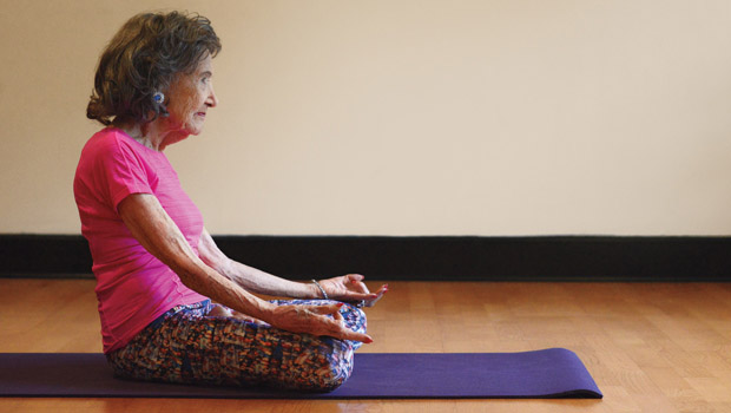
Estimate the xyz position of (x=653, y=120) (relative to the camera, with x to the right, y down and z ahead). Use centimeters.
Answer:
(133, -40, 404)

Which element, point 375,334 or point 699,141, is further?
point 699,141

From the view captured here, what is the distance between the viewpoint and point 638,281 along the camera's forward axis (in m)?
4.09

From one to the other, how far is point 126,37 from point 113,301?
0.73 meters

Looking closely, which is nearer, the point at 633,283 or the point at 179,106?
the point at 179,106

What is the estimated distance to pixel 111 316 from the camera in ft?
7.97

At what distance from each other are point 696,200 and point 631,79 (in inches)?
25.4

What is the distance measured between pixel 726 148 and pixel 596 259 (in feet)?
2.58

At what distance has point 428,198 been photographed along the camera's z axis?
4.16 metres

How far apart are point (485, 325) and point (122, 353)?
4.66 ft

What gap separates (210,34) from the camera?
2.46 metres

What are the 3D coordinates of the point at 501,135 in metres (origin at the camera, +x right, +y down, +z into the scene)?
(0.64, -0.34, 4.10)

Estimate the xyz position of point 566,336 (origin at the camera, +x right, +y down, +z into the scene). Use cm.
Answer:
(72, 47, 313)

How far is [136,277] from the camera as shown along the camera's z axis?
2.42 m

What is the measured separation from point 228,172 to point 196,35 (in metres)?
1.81

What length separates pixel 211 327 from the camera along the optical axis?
238 cm

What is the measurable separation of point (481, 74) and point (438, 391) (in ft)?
6.54

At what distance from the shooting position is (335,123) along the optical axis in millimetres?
4133

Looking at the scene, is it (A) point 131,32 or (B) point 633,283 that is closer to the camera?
(A) point 131,32

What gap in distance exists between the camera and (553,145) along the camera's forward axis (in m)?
4.09

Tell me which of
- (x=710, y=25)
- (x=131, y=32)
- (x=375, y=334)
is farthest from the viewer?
(x=710, y=25)

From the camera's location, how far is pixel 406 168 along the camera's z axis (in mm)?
4145

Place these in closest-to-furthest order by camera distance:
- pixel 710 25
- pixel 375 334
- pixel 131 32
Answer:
pixel 131 32 → pixel 375 334 → pixel 710 25
